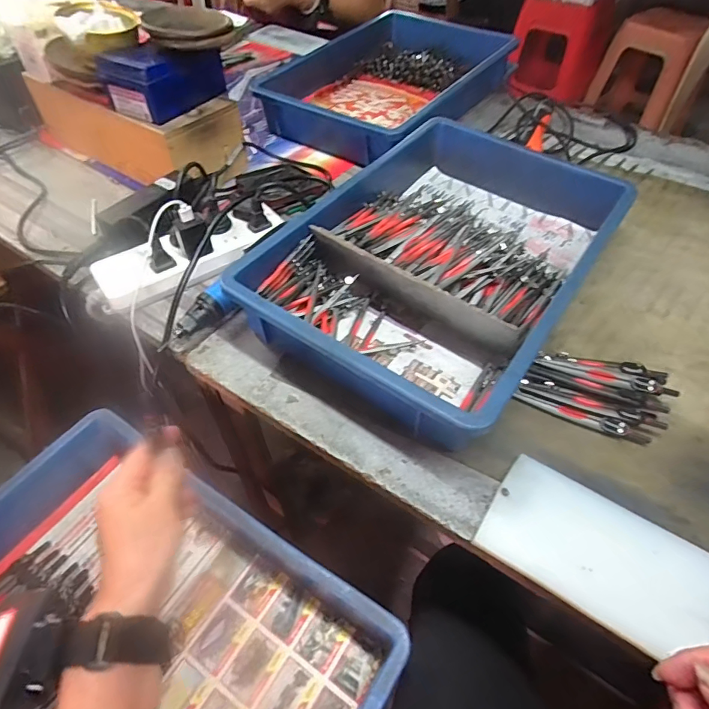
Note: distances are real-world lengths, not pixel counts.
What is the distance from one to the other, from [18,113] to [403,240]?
72.1cm

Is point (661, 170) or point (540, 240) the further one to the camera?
point (661, 170)

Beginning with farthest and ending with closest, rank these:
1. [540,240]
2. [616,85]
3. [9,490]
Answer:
[616,85] → [540,240] → [9,490]

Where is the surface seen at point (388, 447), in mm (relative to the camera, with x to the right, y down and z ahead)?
(31, 84, 418)

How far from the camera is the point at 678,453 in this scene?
1.382 feet

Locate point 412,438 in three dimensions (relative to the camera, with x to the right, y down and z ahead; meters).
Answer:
(0.053, 0.076, 0.421)

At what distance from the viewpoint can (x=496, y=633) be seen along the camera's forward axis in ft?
1.446

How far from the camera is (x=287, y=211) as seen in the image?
630 mm

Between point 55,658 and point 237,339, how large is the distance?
0.313 m

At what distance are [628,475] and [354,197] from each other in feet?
1.392

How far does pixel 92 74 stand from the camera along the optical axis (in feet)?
1.973

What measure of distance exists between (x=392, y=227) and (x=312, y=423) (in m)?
0.242

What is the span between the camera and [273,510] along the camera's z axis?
844mm

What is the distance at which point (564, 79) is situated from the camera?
2.064 metres

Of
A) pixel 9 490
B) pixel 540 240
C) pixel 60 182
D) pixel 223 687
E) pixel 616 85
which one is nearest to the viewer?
pixel 223 687

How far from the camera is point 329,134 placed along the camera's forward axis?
0.717m

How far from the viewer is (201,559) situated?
51.3cm

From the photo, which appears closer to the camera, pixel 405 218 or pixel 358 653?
pixel 358 653

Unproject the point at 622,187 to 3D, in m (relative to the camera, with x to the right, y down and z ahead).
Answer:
(0.330, -0.206, 0.570)

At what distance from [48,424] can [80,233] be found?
1.911ft

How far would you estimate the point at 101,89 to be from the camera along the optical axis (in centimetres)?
61.0

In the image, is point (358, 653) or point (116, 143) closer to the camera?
point (358, 653)

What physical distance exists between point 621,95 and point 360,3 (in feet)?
5.771
